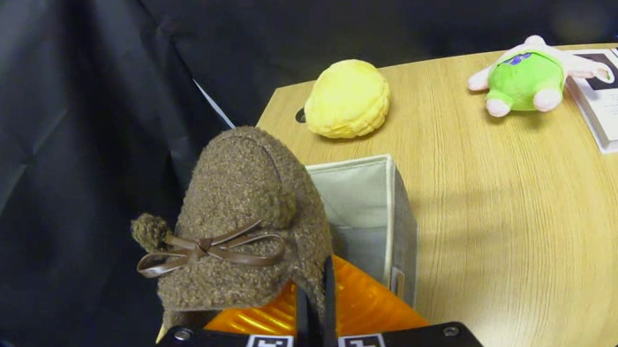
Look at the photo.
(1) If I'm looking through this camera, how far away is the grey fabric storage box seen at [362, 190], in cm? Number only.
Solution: 28.7
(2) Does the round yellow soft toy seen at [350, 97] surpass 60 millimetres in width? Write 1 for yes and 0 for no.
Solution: 1
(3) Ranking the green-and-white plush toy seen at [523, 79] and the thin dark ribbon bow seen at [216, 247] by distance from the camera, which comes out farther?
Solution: green-and-white plush toy
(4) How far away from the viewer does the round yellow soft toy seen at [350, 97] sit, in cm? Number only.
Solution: 47.4
